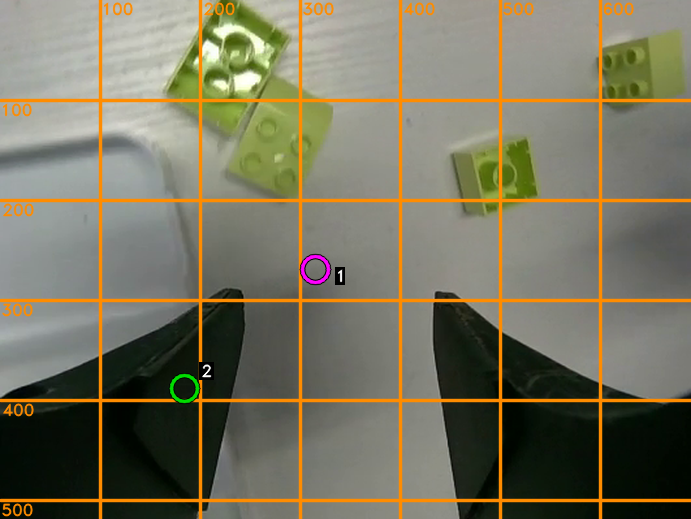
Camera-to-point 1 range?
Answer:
25.1cm
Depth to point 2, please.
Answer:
10.0cm
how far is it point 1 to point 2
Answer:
15.3cm
